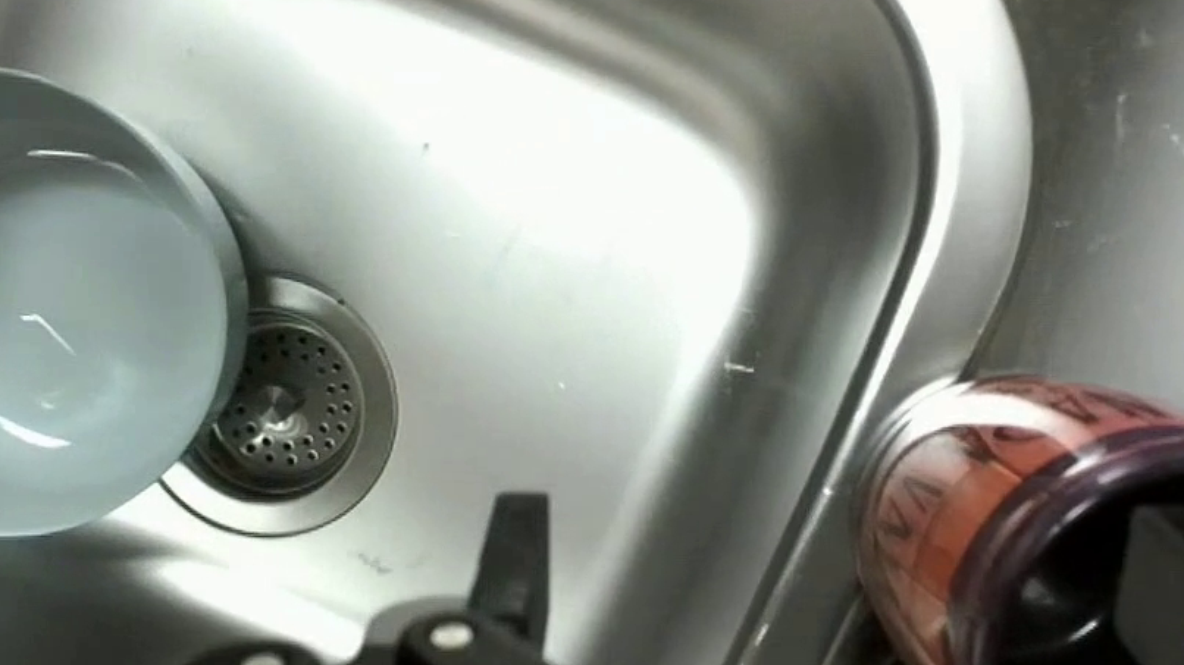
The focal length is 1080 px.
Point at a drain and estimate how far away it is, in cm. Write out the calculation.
Pixel: (288, 455)
Opposite edges: (246, 531), (347, 310)
Apparent size = √((347 − 246)² + (531 − 310)²) = 243 px
Physical size ≈ 11.2 cm
Distance from the camera = focal length × physical size / apparent size = 1080 × 11.2 / 243 = 49.8 cm
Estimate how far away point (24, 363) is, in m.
0.474
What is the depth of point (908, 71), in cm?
31.4
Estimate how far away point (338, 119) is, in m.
0.464
